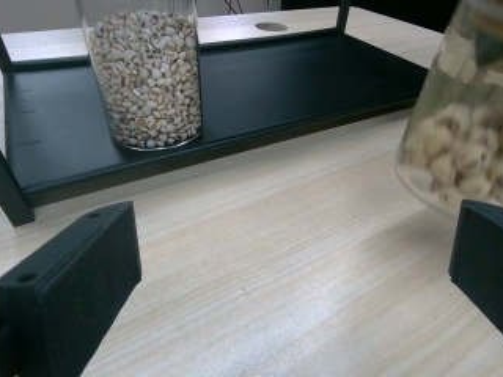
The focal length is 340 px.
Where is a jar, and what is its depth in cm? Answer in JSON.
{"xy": [140, 35], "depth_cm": 19.0}
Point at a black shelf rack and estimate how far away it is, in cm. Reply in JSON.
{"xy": [291, 85], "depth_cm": 34.7}
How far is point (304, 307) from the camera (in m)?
0.16
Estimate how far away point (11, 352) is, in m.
0.06
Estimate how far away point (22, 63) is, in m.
0.33
